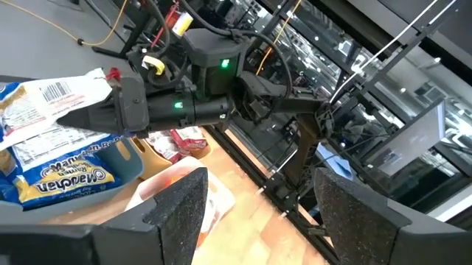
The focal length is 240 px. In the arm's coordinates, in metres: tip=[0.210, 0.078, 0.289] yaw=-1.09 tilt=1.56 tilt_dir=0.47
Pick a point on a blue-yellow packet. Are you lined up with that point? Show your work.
Blue-yellow packet: pixel (51, 140)
Where the gripper would land if it went straight down: below the image
Gap right in the image ~ -0.142 m
Gap up in the image ~ 0.159 m
Image right, in the arm's axes = (cos(yaw), sin(yaw)) = (cos(-1.09), sin(-1.09)) = (0.462, -0.887)
Image up, in the arm's axes = (-sin(yaw), cos(yaw)) = (0.887, 0.462)
Move = gap right * image right + gap up * image up = -0.142 * (0.462, -0.887) + 0.159 * (0.887, 0.462) = (0.075, 0.199) m
New position = tip + move = (0.210, 0.078) + (0.075, 0.199) = (0.285, 0.277) m
Distance to move = sqrt(0.075**2 + 0.199**2) = 0.213 m
Lined up (within 0.02 m)? 0.213 >= 0.02, so no
